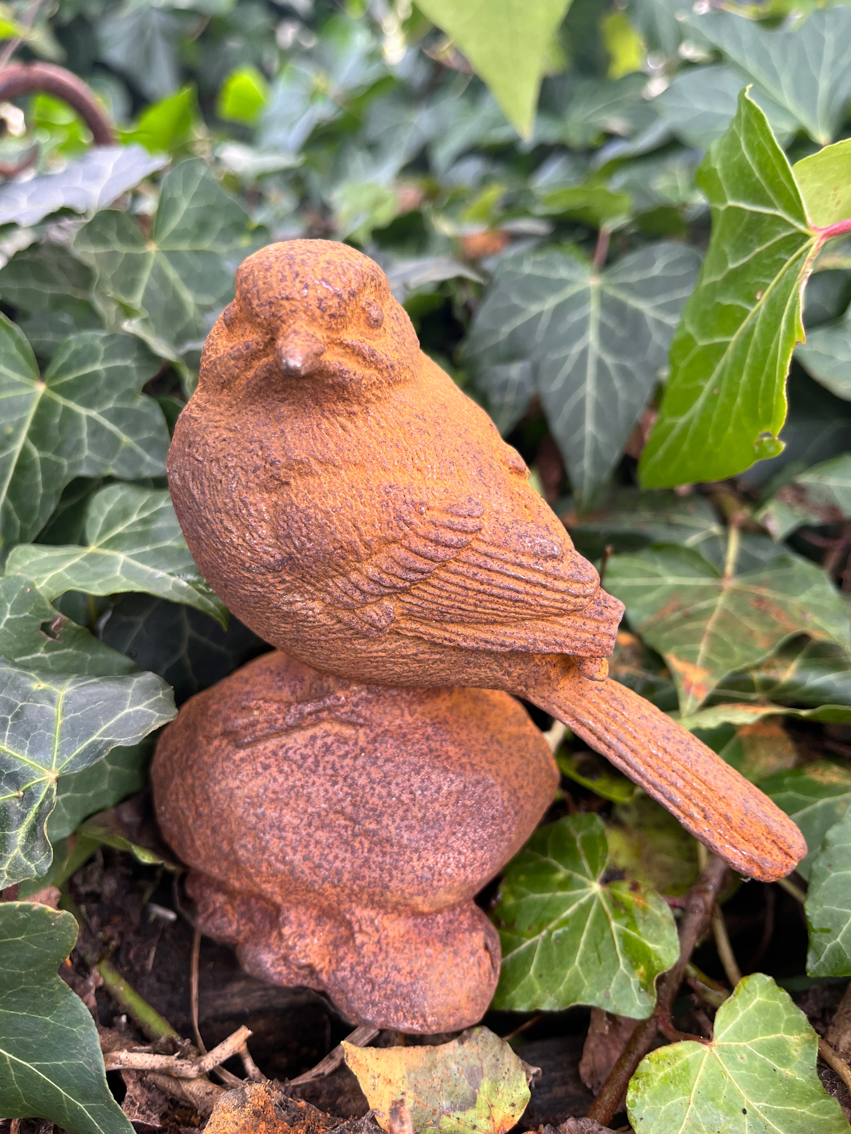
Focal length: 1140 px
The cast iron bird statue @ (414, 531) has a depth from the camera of 181 mm.
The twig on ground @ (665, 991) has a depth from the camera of 219 mm.
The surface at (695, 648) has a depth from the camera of 244 mm.
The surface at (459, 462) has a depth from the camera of 188 mm.
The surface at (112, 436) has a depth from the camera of 251 mm.
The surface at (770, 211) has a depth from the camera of 231 mm.
